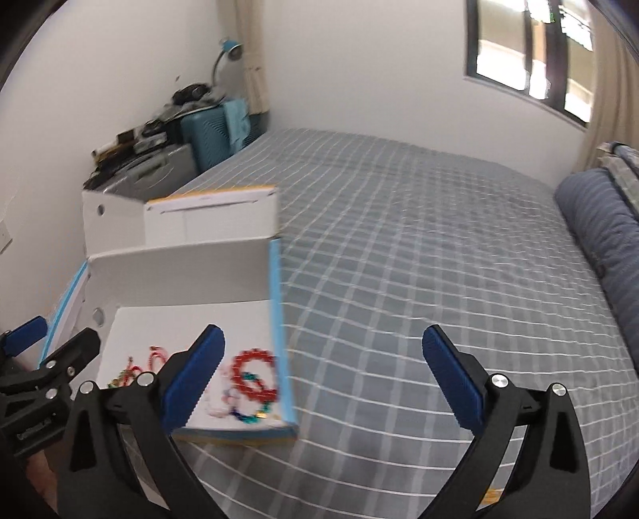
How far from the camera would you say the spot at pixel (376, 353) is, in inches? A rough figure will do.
Around 12 in.

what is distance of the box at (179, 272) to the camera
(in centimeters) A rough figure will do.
32 cm.

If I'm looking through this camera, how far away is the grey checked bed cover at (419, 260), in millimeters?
I'd say 478 mm.

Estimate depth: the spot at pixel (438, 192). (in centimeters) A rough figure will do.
Around 74 cm.

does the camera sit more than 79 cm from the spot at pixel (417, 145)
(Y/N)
Y

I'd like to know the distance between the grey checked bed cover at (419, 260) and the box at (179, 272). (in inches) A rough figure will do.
They're about 17 in apart.

